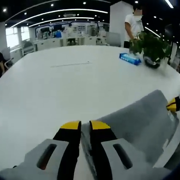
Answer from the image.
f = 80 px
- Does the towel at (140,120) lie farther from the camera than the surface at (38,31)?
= no
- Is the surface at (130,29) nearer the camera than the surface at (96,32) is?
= yes
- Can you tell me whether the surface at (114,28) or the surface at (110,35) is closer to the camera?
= surface at (110,35)
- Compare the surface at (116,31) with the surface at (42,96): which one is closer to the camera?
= surface at (42,96)
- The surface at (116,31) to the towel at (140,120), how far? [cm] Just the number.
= 387
